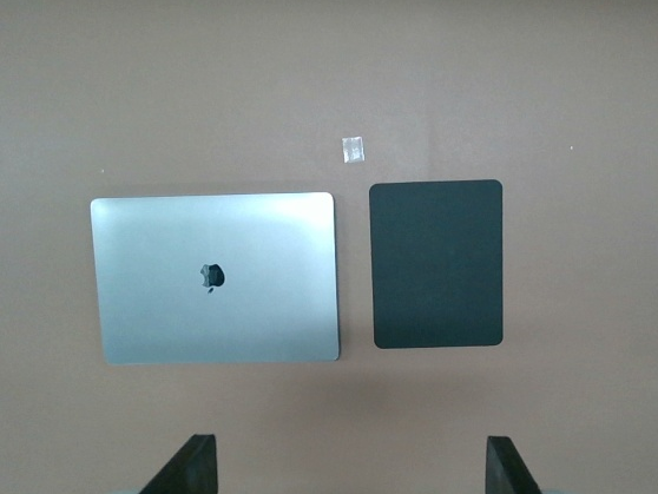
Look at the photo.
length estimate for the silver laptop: 30.4 cm
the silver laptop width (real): 20.9 cm
